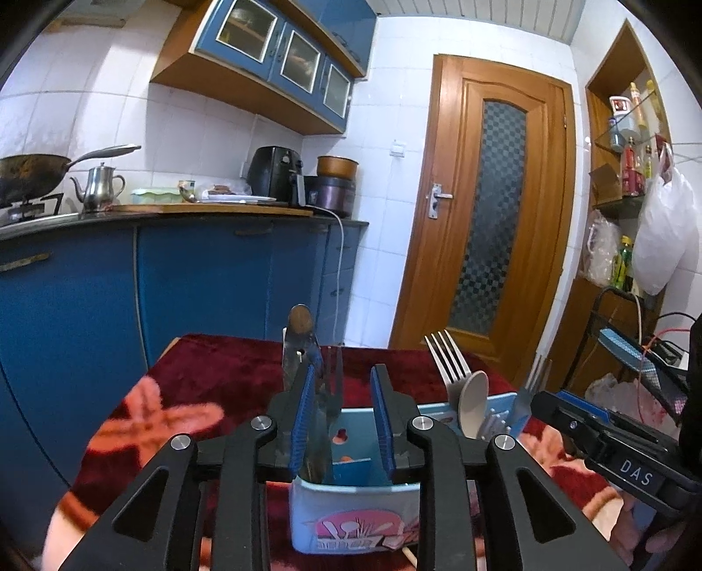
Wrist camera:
the spot at (539, 177) vs the spot at (377, 505) farther ... the spot at (539, 177)
farthest of the spot at (416, 163) and the spot at (235, 153) ... the spot at (416, 163)
the spot at (408, 455) z-depth ... 0.068 meters
the spot at (371, 189) range from camera ... 1.437 meters
estimated depth of the spot at (332, 258) ... 1.275 meters
